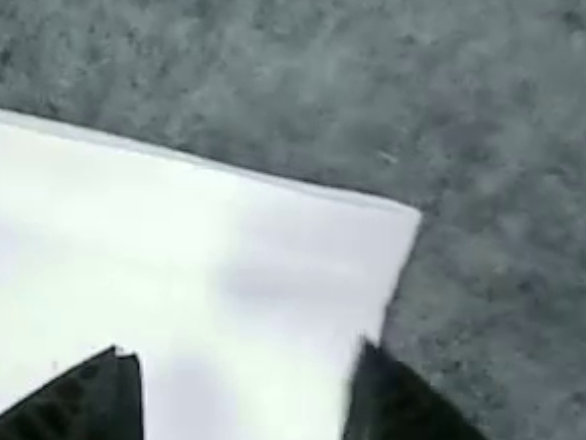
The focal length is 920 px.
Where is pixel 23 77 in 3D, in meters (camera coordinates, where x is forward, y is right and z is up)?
(0.132, -0.039, 0.021)

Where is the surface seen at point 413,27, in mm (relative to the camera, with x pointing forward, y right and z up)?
(133, 17, 27)

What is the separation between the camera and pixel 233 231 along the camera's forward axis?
143 mm

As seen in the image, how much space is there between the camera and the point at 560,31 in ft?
0.45

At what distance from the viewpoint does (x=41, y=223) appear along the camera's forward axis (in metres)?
0.14

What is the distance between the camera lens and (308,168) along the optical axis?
14.0 centimetres

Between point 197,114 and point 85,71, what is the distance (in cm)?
1.7

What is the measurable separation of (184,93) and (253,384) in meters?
0.05

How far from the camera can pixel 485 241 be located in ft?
0.48

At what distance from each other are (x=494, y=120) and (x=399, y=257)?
2.5 centimetres

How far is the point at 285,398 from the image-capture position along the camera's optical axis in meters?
0.15

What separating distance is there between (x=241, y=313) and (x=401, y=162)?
0.03 meters

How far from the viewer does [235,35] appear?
0.13 m

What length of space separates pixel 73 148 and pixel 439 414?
2.57 inches

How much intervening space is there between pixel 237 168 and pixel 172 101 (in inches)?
0.56

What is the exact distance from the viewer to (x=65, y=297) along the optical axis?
140mm

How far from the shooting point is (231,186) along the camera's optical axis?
14.0cm

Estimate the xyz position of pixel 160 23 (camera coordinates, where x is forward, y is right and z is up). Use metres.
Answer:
(0.131, -0.019, 0.028)
